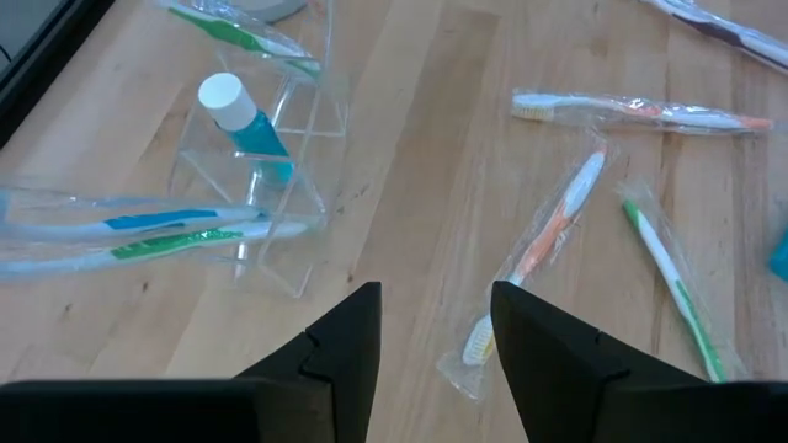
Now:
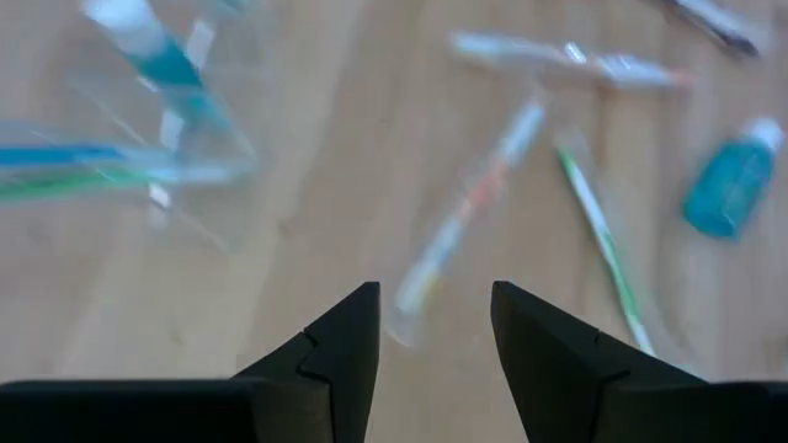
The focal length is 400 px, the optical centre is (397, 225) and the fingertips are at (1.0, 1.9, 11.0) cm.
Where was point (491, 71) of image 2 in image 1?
[550, 125]
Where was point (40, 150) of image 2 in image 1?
[155, 215]
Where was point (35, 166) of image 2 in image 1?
[151, 229]
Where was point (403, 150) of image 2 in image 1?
[463, 206]
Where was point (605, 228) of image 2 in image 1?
[677, 278]
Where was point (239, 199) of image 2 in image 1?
[312, 254]
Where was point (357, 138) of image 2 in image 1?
[420, 195]
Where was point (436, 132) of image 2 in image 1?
[496, 187]
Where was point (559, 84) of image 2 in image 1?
[621, 133]
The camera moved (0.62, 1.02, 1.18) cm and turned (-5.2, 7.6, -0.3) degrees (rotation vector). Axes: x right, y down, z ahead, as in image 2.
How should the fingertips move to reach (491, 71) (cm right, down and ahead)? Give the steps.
Same point in image 1: (550, 125)
Lens distortion: small
With the camera's turn undone = (550, 125) rotated by (5.2, -7.6, 0.3) degrees = (496, 91)
Shift in y = 91 - 71 = 20 px
Pixels from centre = 91 - 225 = -134 px
Depth = (focal length × move down - pixels from centre × move ahead) / shift = (400 × 1.02 - (-134) × 1.18) / 20 = (408 - (-158.12)) / 20 = 566.12 / 20 = 28.3 cm
Right of the camera = (x - centre x) × depth / focal length = (491 - 397) × 28.3 / 400 = 6.7 cm
Down from the camera = (y - centre y) × depth / focal length = (71 - 225) × 28.3 / 400 = -10.9 cm
Offset = (right, down, depth) - fingertips = (6.7, -10.9, 28.3) - (1.0, 1.9, 11.0) = (5.7, -12.8, 17.3) cm
Is that point where the fingertips would close? no
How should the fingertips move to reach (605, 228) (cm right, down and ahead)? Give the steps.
Same point in image 1: (677, 278)
Lens distortion: small, but the point shifts too little to triangulate reliably
Estimated depth ≈ 25.5 cm
Right of the camera = (x - centre x) × depth / focal length = (605 - 397) × 25.5 / 400 = 13.3 cm
Down from the camera = (y - centre y) × depth / focal length = (228 - 225) × 25.5 / 400 = 0.2 cm
Offset = (right, down, depth) - fingertips = (13.3, 0.2, 25.5) - (1.0, 1.9, 11.0) = (12.3, -1.7, 14.5) cm
Is that point where the fingertips would close? no
